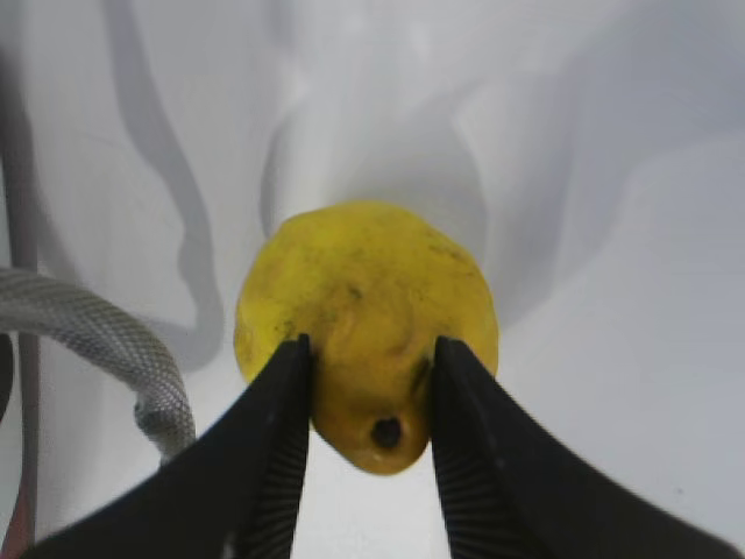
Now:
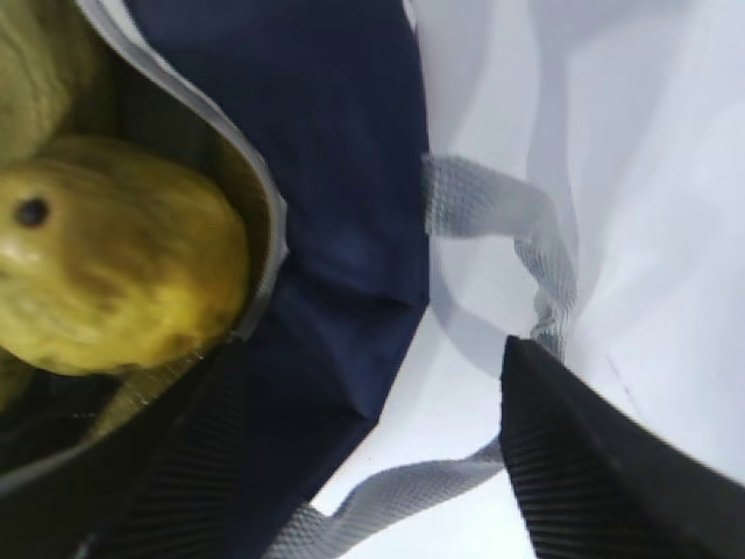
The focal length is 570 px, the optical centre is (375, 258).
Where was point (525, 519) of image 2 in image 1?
on the gripper
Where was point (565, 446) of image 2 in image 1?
on the gripper
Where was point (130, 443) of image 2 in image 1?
on the gripper
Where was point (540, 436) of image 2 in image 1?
on the gripper
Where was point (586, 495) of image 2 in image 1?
on the gripper
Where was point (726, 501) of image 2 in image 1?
on the gripper
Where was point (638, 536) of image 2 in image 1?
on the gripper
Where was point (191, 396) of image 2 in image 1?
on the gripper
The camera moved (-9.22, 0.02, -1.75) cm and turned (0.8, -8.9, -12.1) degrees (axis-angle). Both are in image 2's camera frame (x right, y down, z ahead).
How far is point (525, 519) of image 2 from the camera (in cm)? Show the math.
In image 1: it moves with the camera, so can't triangulate
Estimated depth: about 10.7 cm
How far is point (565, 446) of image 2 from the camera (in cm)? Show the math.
In image 1: it moves with the camera, so can't triangulate
Estimated depth: about 8.6 cm
